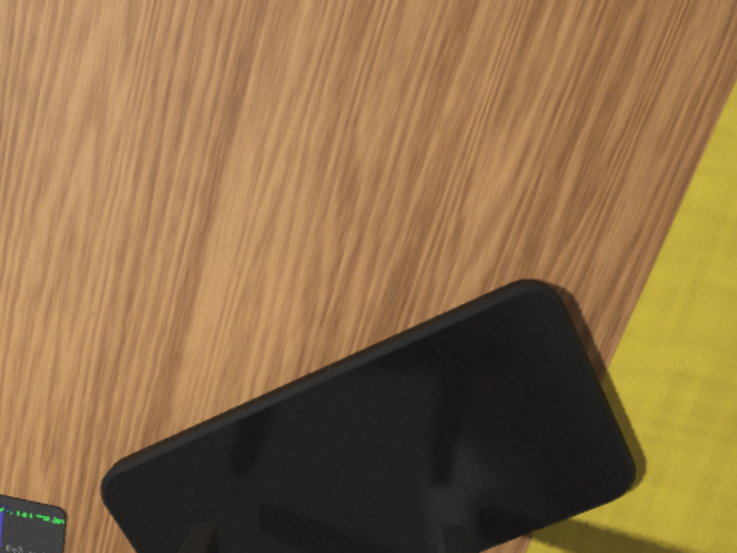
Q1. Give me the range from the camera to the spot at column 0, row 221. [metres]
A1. About 0.174 metres.

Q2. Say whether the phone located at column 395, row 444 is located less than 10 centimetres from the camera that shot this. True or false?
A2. False.

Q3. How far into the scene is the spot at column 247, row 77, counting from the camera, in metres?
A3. About 0.162 metres.

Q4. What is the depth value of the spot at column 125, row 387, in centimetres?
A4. About 18.5 centimetres.

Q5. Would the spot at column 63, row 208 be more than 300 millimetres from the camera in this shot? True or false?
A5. False.

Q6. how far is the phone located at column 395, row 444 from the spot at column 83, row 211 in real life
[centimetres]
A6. About 10.8 centimetres.

